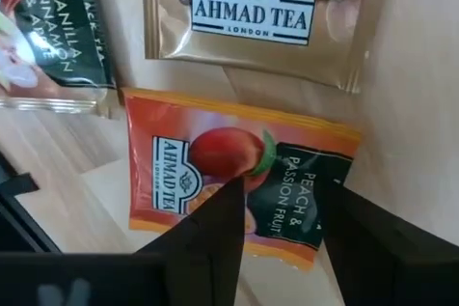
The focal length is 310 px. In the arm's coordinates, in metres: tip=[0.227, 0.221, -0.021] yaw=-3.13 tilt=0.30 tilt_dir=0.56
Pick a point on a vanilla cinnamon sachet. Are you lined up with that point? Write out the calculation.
Vanilla cinnamon sachet: at (26, 30)
Spot straight below the gripper: (283, 188)
Offset right in the picture: about -0.073 m
Offset up in the picture: about 0.052 m
Picture right, in the arm's axes = (cos(yaw), sin(yaw)) = (cos(-3.13), sin(-3.13)) = (-1.000, -0.012)
Picture up, in the arm's axes = (-sin(yaw), cos(yaw)) = (0.012, -1.000)
Move = offset right * picture right + offset up * picture up = -0.073 * (-1.000, -0.012) + 0.052 * (0.012, -1.000) = (0.074, -0.051) m
Target = tip + move = (0.227, 0.221) + (0.074, -0.051) = (0.301, 0.170) m
Distance to move = sqrt(0.074^2 + (-0.051)^2) = 0.090 m
Lined up (within 0.02 m)? 0.090 >= 0.02, so no
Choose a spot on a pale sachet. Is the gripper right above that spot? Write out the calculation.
Pale sachet: at (261, 16)
Spot straight below the gripper: (283, 188)
Offset right in the picture: about -0.005 m
Offset up in the picture: about 0.058 m
Picture right, in the arm's axes = (cos(yaw), sin(yaw)) = (cos(-3.13), sin(-3.13)) = (-1.000, -0.012)
Picture up, in the arm's axes = (-sin(yaw), cos(yaw)) = (0.012, -1.000)
Move = offset right * picture right + offset up * picture up = -0.005 * (-1.000, -0.012) + 0.058 * (0.012, -1.000) = (0.006, -0.058) m
Target = tip + move = (0.227, 0.221) + (0.006, -0.058) = (0.233, 0.163) m
Distance to move = sqrt(0.006^2 + (-0.058)^2) = 0.058 m
Lined up (within 0.02 m)? 0.058 >= 0.02, so no
